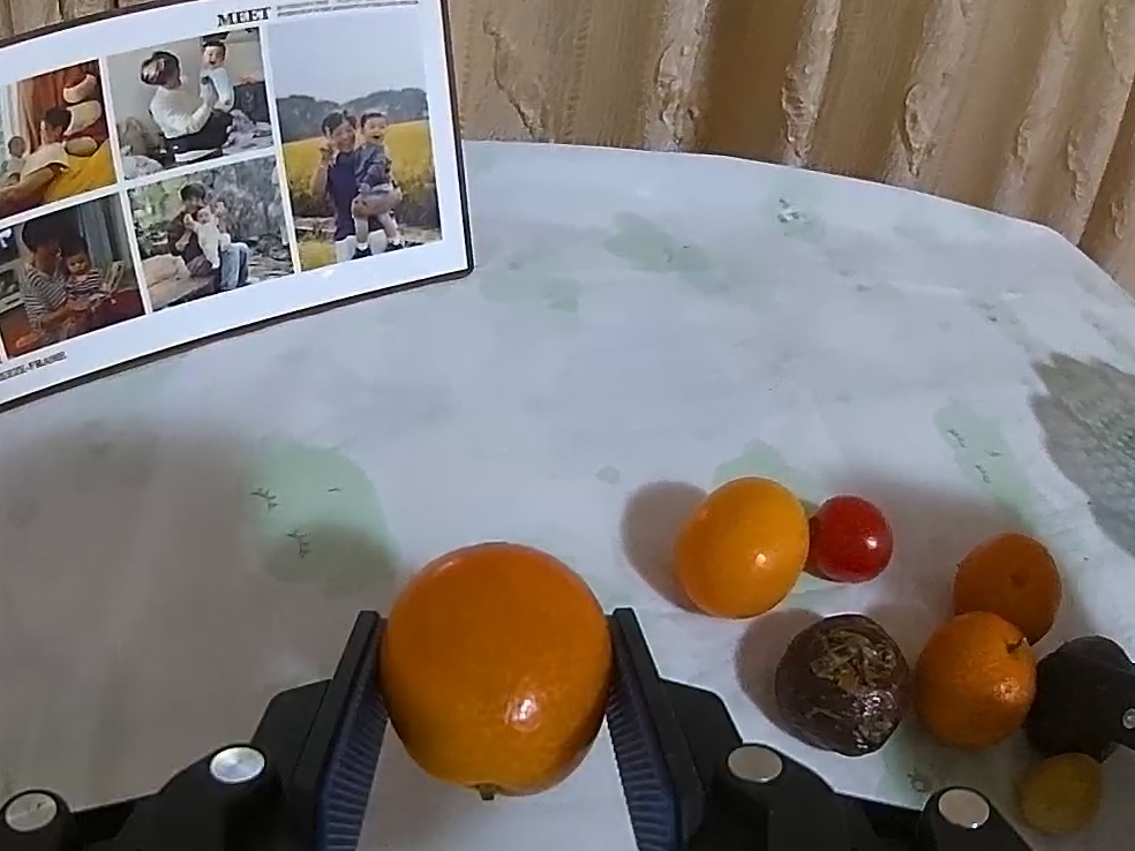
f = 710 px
Once the picture is given a quarter turn to the left, is the clipped photo card near <64, 205> positioned lower or higher than the large orange near <493, 647>?
lower
An instruction says 'move ___ from the red tomato near <851, 543> to reach the large orange near <493, 647>' in the camera's view. Which word would make it wrong, left or right?
right
With 12 o'clock as straight ahead, which is closer to the direction of the red tomato near <851, 543> for a viewer at the camera looking where it looks: 3 o'clock or 9 o'clock?
3 o'clock
Suppose the image is cut down the middle and the two halves trade places. Would the clipped photo card near <64, 205> then sit in the right-hand half?
yes
Switching sharp focus from the clipped photo card near <64, 205> to the large orange near <493, 647>, should the focus distance move nearer or farther?
nearer
